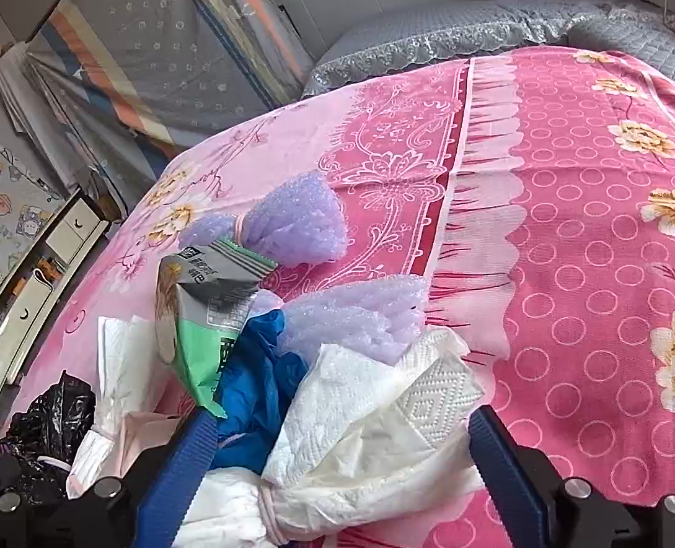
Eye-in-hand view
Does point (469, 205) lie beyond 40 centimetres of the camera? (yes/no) no
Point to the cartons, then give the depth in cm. I can't tell, because I don't see any cartons.
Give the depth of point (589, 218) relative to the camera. The camera is 16.4 centimetres from point (589, 218).
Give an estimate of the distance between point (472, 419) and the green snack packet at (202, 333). I get 11.0 centimetres.
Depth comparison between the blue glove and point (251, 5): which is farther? I'd go with point (251, 5).
